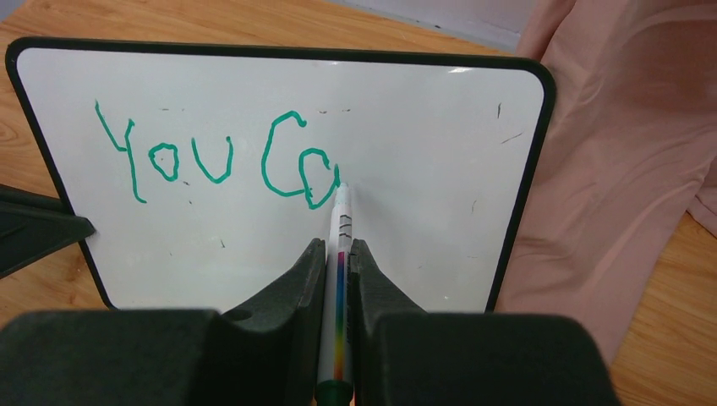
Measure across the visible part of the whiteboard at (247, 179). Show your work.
True size ~ 29.2 cm
Endpoints: (50, 172), (527, 191)
Apparent size = sqrt((527 - 50)**2 + (191 - 172)**2) = 477 px
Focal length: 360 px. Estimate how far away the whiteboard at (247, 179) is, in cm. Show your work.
Depth = focal length * true size / apparent size = 360 * 29.2 / 477 = 22.0 cm
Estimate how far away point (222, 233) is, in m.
0.24
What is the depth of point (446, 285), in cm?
22.5
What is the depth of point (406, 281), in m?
0.23
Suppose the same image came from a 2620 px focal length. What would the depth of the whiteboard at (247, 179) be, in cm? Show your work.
Depth = focal length * true size / apparent size = 2620 * 29.2 / 477 = 160.4 cm
